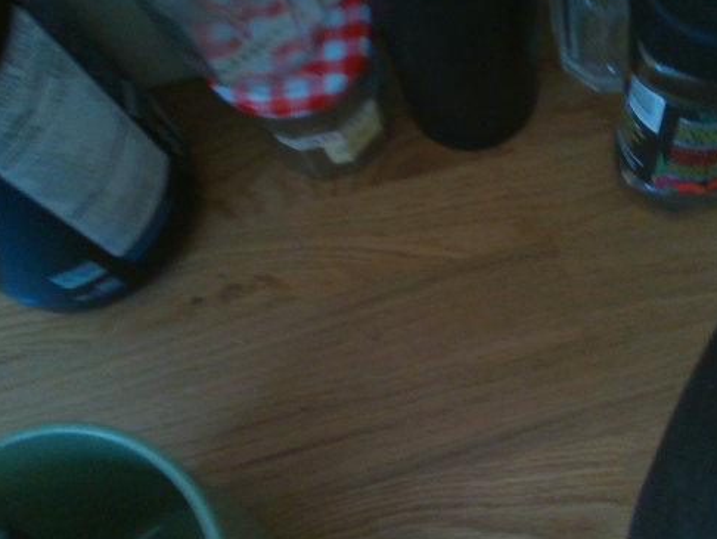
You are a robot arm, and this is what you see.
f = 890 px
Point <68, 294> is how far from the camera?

Its depth is about 44.7 cm.

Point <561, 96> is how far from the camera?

Its depth is about 47.4 cm.

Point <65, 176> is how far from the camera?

Its depth is about 37.5 cm.

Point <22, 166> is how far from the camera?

Its depth is about 35.4 cm.

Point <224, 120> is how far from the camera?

Its depth is about 50.3 cm.

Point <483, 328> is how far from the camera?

Its depth is about 44.7 cm.

